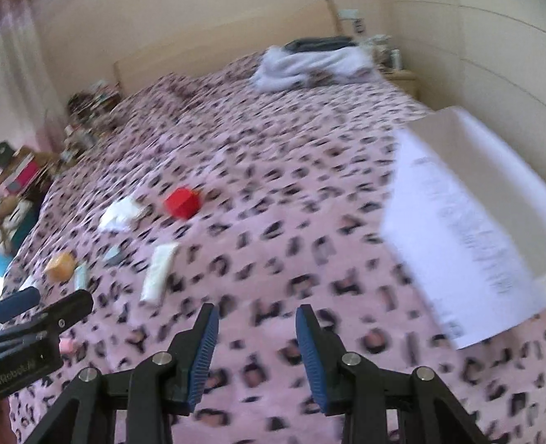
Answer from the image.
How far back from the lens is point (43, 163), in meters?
1.084
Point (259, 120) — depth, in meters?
0.707
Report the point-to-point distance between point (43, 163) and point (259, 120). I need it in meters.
1.449
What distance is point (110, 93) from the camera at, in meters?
1.471
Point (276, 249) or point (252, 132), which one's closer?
point (276, 249)
